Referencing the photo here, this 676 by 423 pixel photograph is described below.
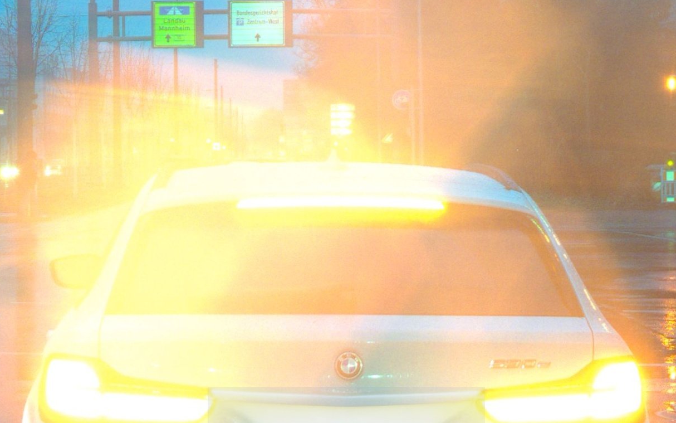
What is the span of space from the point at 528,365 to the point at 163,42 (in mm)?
64809

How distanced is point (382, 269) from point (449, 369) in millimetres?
307

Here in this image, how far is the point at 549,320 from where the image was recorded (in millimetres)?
4914

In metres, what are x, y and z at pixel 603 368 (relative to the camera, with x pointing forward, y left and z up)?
(4.93, -0.68, -0.40)

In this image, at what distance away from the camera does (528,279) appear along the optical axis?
489 cm

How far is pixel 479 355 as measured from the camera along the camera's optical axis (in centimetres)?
488

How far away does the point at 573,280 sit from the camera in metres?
4.93

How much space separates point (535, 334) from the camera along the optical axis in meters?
4.95

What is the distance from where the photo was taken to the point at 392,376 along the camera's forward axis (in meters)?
4.89

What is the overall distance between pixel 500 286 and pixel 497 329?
0.36 feet

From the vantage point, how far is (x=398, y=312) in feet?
16.1

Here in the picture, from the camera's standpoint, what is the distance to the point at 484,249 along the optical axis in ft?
16.0

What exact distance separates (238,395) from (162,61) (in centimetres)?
6482

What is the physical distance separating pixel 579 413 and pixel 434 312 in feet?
1.46

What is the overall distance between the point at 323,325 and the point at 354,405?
0.22m

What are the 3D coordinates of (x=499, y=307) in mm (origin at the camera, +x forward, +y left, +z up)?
(4902, -413, -243)

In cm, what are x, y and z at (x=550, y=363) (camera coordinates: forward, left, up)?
(491, -54, -39)

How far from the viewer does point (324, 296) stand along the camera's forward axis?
16.1 feet
